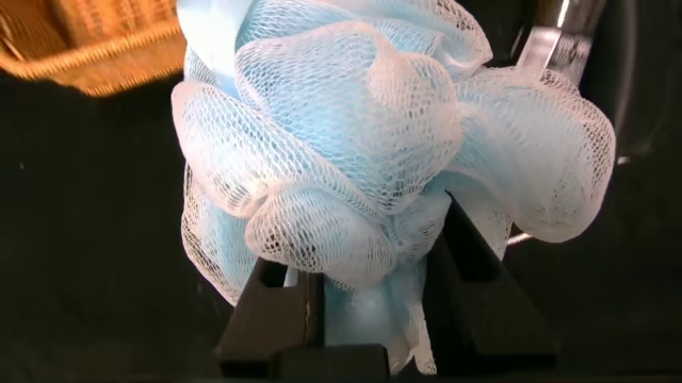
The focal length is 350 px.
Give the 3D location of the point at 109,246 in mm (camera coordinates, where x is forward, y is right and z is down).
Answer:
(293, -193, 48)

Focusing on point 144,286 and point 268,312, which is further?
point 144,286

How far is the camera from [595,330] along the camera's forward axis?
0.997 ft

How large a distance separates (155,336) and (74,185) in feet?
0.48

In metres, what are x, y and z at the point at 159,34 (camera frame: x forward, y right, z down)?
(0.214, -0.110, -0.098)

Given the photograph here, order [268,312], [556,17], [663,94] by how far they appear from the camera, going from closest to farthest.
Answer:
[268,312] → [556,17] → [663,94]

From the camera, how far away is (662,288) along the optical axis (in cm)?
30.1

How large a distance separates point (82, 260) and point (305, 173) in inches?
12.18

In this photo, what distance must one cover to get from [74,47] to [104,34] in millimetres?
27

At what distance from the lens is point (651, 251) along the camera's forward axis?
0.30 m

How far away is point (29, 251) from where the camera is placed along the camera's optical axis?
0.961ft

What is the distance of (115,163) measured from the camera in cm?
28.9

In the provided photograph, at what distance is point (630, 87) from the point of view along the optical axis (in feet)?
0.94

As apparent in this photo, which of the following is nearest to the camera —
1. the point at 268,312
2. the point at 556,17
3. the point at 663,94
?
the point at 268,312

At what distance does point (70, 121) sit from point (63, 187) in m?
0.06

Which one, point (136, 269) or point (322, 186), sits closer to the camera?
point (322, 186)

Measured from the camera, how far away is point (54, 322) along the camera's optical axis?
0.30 meters

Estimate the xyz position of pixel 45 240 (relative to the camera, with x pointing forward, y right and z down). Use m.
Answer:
(0.293, -0.248, 0.044)

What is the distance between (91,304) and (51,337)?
0.152 feet

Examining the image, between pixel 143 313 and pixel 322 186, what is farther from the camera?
pixel 143 313

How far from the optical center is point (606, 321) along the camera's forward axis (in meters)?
0.30

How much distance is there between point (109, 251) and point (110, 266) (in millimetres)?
13

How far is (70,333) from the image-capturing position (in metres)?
0.30
